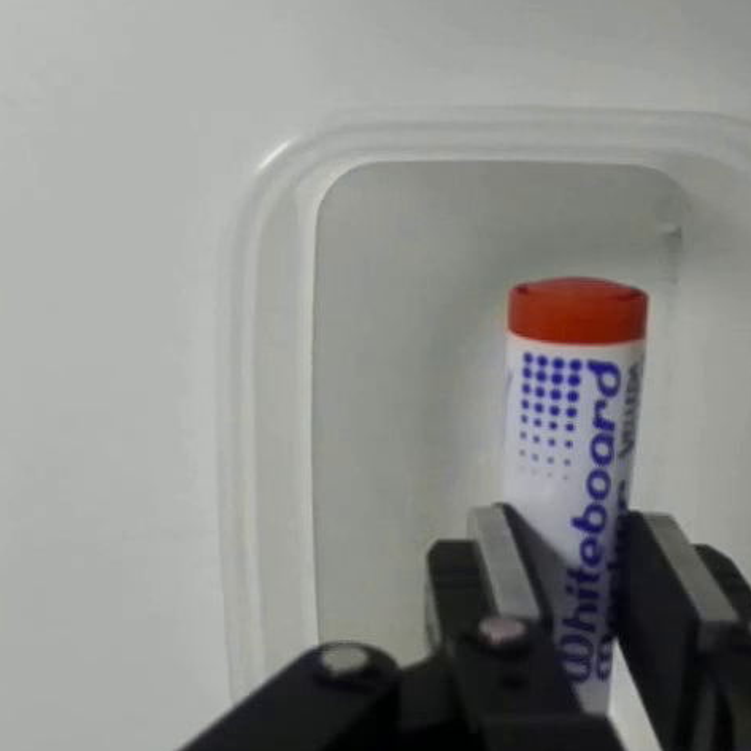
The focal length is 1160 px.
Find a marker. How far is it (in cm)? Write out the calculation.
Location: (575, 440)
Edges: (504, 485), (624, 495)
Apparent span = √((624 − 504)² + (495 − 485)²) = 120 px
True span ≈ 1.7 cm
Distance = focal length × true span ÷ apparent span = 1160 × 1.7 ÷ 120 = 16.4 cm
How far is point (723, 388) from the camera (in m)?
0.274
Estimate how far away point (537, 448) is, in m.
0.166
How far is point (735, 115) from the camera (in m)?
0.250
